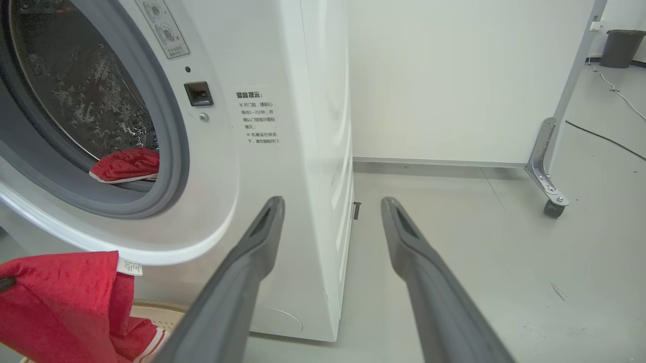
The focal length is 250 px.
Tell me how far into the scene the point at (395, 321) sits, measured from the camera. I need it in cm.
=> 49 centimeters or so.
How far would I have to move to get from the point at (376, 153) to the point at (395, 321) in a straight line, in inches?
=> Best guess: 21 inches.
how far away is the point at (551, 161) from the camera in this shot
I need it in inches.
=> About 29 inches from the camera.
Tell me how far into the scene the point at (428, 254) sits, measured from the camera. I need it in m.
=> 0.08 meters from the camera.
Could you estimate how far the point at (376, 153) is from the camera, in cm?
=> Roughly 84 centimeters from the viewpoint.
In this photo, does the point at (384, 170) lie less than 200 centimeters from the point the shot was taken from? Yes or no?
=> Yes.
